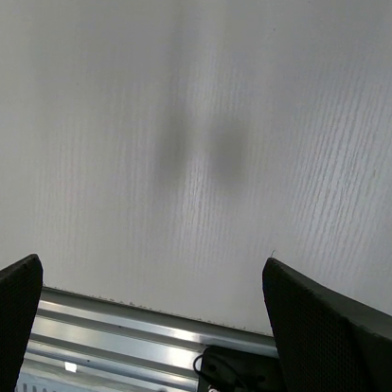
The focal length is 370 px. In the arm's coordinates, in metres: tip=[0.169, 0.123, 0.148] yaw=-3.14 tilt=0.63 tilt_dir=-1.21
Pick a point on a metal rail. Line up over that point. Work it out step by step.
Metal rail: at (137, 323)
Where the gripper would land: (199, 192)
Offset right in the picture ≈ -0.050 m
Offset up in the picture ≈ -0.120 m
Picture right, in the arm's axes = (cos(yaw), sin(yaw)) = (cos(-3.14), sin(-3.14)) = (-1.000, -0.002)
Picture up, in the arm's axes = (-sin(yaw), cos(yaw)) = (0.002, -1.000)
Move = offset right × picture right + offset up × picture up = -0.050 × (-1.000, -0.002) + (-0.120) × (0.002, -1.000) = (0.050, 0.120) m
Target = tip + move = (0.169, 0.123) + (0.050, 0.120) = (0.219, 0.243) m
Distance to move = √(0.050² + 0.120²) = 0.130 m
Already lined up (within 0.02 m)? 0.130 ≥ 0.02, so no
